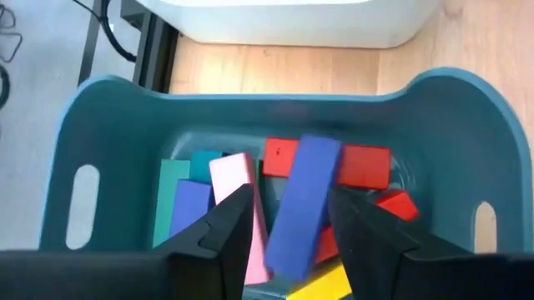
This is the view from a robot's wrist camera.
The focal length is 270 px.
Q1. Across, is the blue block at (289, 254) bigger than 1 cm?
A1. yes

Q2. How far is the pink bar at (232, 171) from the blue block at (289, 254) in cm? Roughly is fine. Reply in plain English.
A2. Best guess: 6 cm.

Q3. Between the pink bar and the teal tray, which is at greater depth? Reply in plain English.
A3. The pink bar is the more distant one.

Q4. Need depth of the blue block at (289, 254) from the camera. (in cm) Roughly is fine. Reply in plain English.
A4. Roughly 14 cm from the viewpoint.

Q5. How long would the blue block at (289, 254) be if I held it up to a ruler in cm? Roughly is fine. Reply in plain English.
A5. It comes to about 8 cm.

